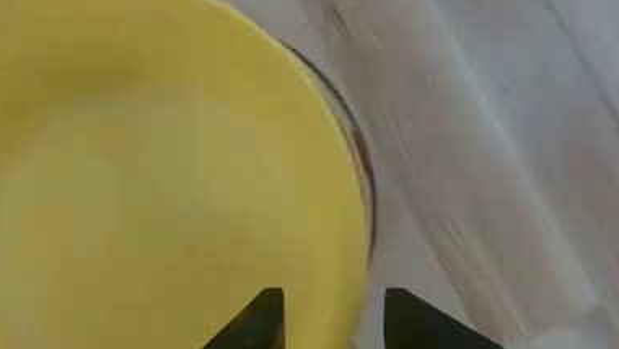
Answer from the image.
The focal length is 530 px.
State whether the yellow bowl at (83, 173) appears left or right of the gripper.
left
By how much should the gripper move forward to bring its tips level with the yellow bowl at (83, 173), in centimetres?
about 4.1cm
